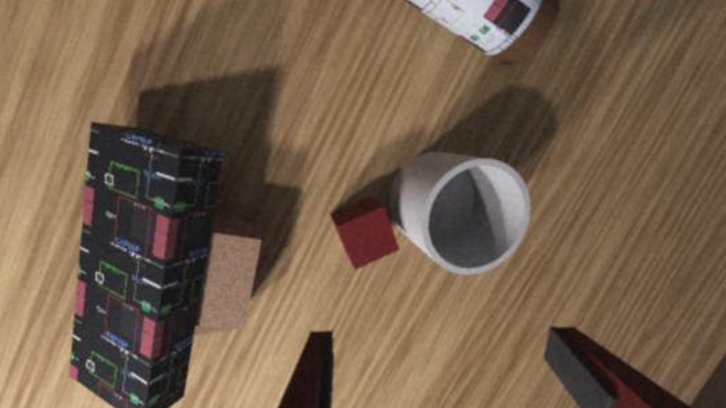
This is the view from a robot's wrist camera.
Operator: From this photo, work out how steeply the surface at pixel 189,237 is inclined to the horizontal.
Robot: approximately 56 deg
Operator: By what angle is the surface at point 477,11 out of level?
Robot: approximately 46 deg
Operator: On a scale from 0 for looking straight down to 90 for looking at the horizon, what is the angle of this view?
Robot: approximately 20 deg
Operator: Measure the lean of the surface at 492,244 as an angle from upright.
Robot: approximately 0 deg
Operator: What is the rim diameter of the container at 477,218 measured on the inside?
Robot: approximately 7.0 centimetres
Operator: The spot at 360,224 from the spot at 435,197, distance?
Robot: approximately 7.7 centimetres
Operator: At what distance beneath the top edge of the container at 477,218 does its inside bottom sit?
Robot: approximately 5.8 centimetres
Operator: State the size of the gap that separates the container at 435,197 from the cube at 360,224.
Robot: approximately 1.1 centimetres
